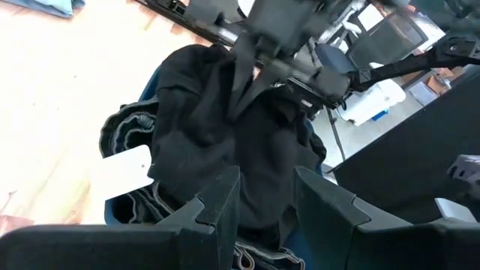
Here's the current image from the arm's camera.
<question>What's the forward offset of the black garment at (252, 148) from the fingertips along the tool axis?
A) 35 mm
B) 73 mm
C) 155 mm
D) 16 mm</question>
<answer>C)</answer>
